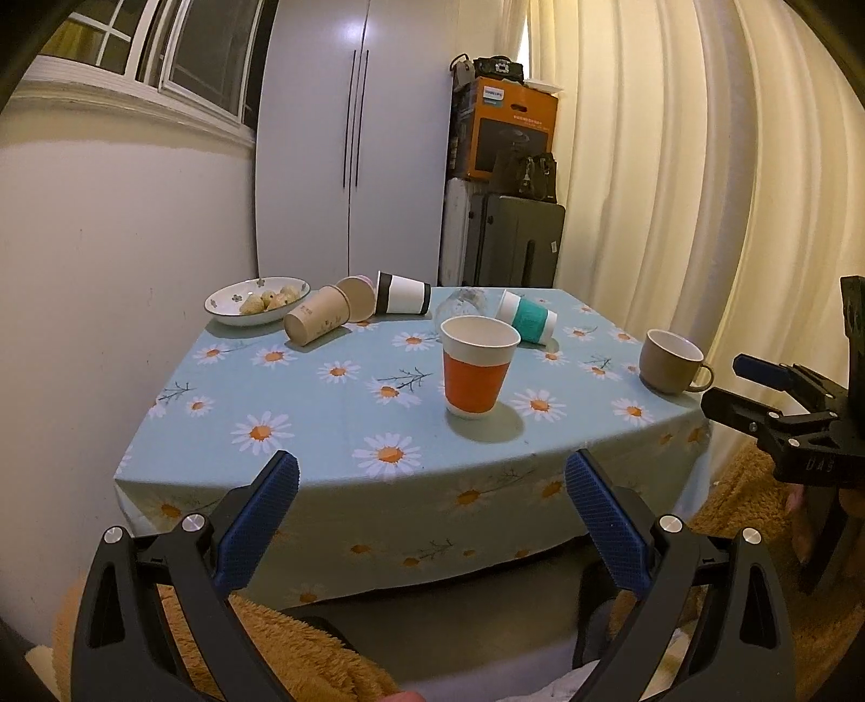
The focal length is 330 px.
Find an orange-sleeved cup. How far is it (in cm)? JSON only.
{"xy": [479, 347], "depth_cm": 29.2}
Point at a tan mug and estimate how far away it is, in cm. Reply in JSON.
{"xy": [671, 362], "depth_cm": 37.3}
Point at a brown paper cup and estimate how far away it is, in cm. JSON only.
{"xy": [323, 310], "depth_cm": 44.9}
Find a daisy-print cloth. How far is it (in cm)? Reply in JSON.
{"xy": [412, 493], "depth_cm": 27.8}
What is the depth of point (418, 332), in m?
0.516
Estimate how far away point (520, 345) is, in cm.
50.3
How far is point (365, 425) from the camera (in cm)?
32.1
